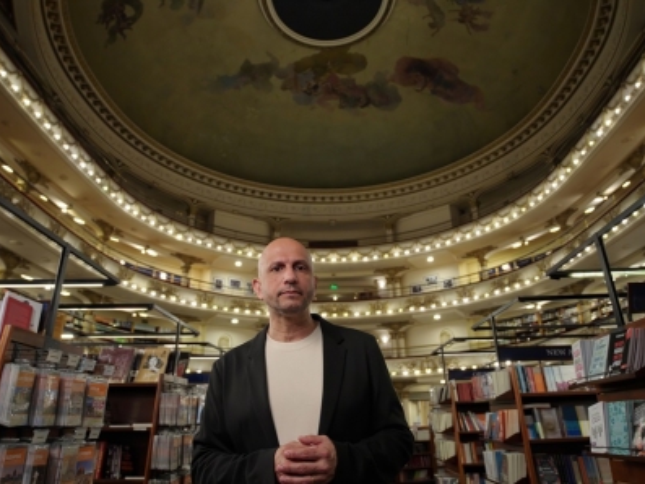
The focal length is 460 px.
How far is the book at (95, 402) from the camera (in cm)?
345.1
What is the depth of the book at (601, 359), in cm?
329.6
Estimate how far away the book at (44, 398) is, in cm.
288.9
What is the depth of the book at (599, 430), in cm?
326.1
